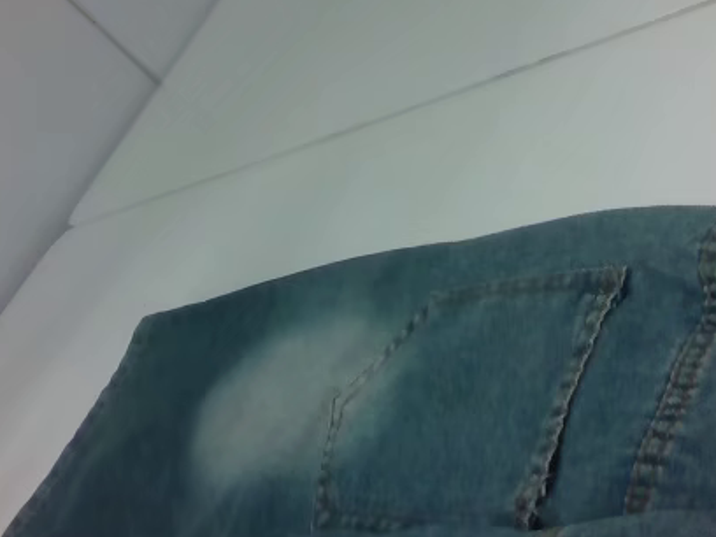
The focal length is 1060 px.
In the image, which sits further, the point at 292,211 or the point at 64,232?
the point at 64,232

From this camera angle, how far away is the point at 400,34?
2.394 feet

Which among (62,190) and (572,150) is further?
(62,190)

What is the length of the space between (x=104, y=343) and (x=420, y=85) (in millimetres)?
285

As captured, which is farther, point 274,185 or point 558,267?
point 274,185

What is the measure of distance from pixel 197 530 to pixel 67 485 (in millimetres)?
156

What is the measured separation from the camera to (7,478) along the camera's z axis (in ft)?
2.30

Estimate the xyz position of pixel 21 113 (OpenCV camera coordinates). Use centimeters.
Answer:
(-31.7, -14.7, 99.4)

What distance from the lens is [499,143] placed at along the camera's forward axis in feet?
1.77

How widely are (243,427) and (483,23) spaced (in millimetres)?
289

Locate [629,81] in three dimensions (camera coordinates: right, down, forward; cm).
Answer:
(12.5, -8.7, 49.4)

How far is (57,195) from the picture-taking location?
1016mm

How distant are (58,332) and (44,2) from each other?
0.36 meters

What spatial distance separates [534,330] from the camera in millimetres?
420

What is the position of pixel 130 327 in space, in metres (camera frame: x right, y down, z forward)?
(-0.156, 0.040, 0.729)

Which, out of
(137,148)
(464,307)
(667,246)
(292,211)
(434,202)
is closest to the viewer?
(667,246)

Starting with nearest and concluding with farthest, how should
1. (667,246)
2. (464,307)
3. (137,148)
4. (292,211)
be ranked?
(667,246), (464,307), (292,211), (137,148)

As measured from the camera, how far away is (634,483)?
0.34m

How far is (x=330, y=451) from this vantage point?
1.526 feet

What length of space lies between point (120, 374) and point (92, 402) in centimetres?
3.2

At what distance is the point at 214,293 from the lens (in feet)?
2.18

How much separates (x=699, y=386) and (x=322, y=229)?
308mm

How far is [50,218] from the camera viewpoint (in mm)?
1012
